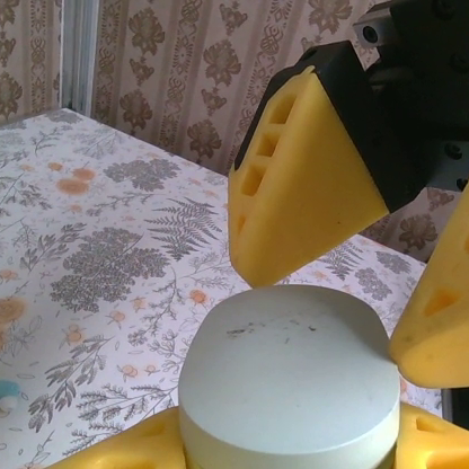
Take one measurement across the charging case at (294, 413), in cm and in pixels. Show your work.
True size ≈ 3.4 cm
Endpoints: (179, 413), (398, 413)
Apparent size = 398 − 179 = 219 px
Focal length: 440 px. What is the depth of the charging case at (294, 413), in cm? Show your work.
Distance from the camera = focal length × true size / apparent size = 440 × 3.4 / 219 = 6.8 cm
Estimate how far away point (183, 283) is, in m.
0.508
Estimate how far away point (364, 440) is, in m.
0.064
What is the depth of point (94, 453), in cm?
7.5
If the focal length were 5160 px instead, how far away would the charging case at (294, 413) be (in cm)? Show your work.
Distance from the camera = focal length × true size / apparent size = 5160 × 3.4 / 219 = 80.1 cm
